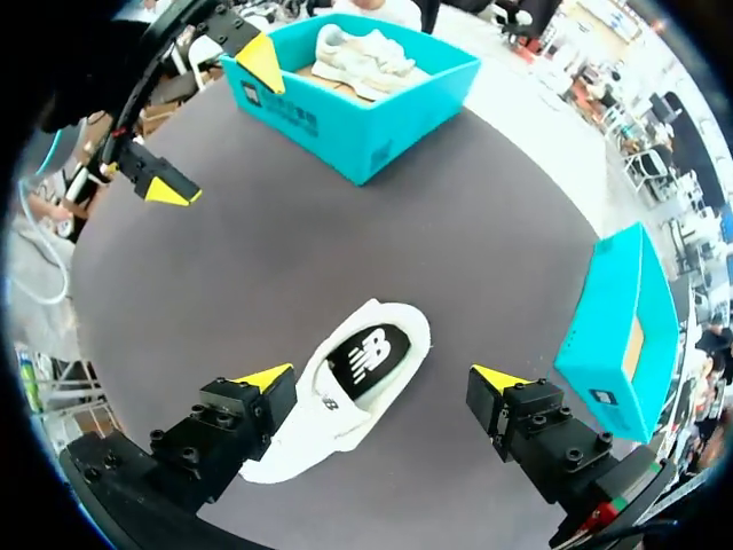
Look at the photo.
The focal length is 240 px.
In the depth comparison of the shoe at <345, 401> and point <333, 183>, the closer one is the shoe at <345, 401>.
